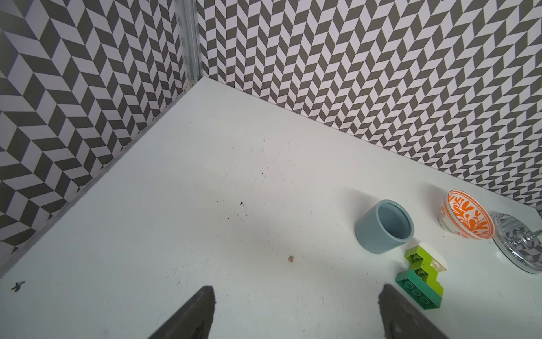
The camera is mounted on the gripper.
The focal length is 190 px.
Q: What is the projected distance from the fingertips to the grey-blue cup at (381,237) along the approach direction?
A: 18.6 centimeters
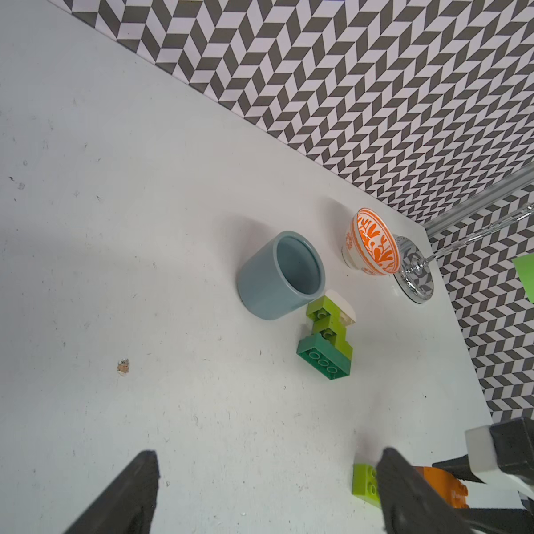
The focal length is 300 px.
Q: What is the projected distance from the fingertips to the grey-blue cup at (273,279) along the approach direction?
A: 21.4 centimeters
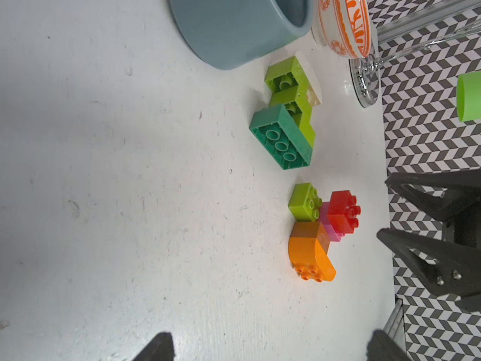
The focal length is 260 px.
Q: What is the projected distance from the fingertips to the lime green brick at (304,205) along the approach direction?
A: 18.1 centimeters
